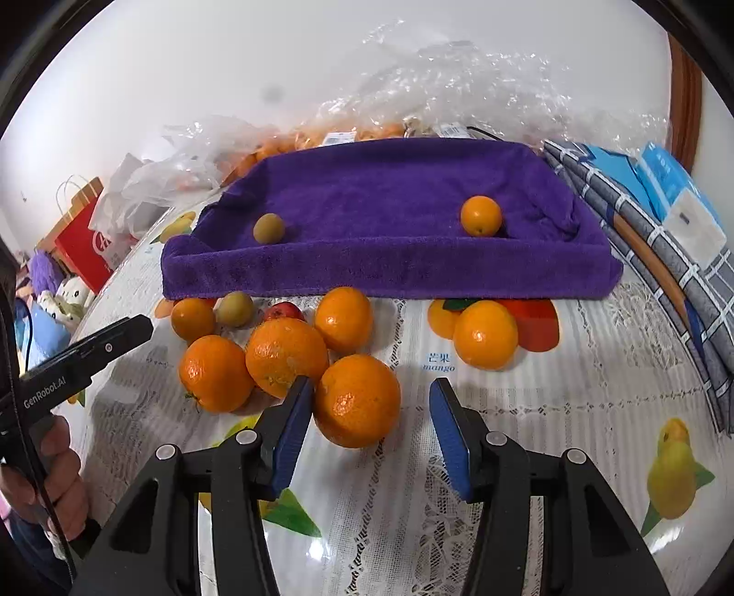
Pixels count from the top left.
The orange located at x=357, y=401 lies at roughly 9.6 cm from the camera.
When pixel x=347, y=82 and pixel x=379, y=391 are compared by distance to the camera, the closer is pixel x=379, y=391.
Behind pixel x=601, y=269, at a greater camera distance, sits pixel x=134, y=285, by 11.0 cm.
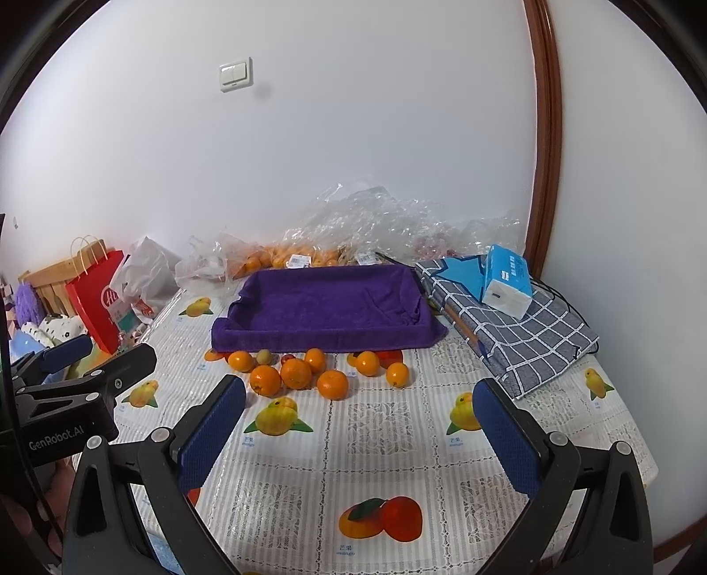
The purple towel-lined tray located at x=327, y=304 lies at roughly 50.9 cm from the camera.
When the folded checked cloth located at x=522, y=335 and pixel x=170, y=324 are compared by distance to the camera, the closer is the folded checked cloth located at x=522, y=335.
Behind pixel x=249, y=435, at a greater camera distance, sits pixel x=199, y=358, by 11.0 cm.
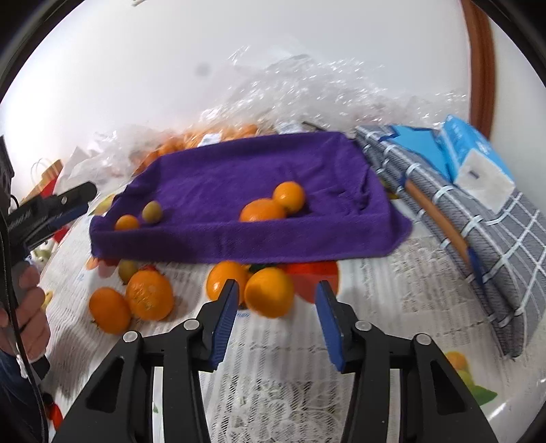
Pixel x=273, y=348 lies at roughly 12.5 cm from the camera.
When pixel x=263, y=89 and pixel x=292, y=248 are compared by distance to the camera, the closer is pixel x=292, y=248.
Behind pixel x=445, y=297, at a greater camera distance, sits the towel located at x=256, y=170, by 16.4 cm.
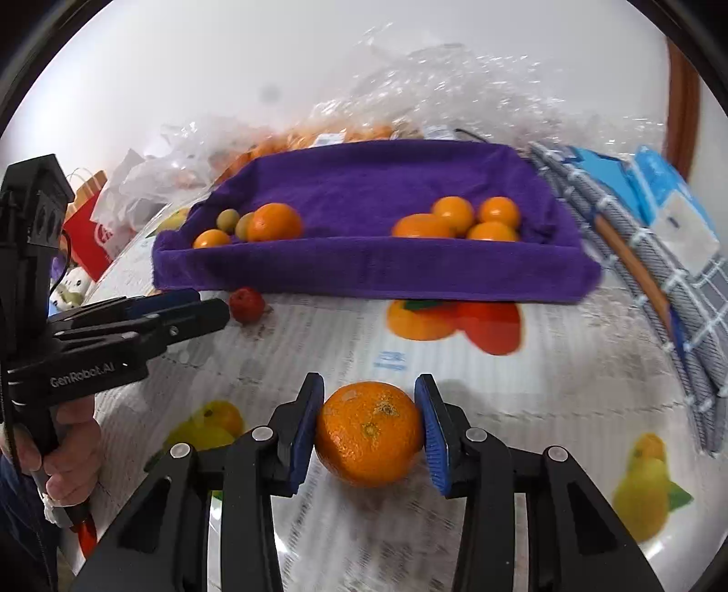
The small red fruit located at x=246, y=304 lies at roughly 16.5 cm from the camera.
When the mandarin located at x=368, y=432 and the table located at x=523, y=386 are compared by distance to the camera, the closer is the mandarin.
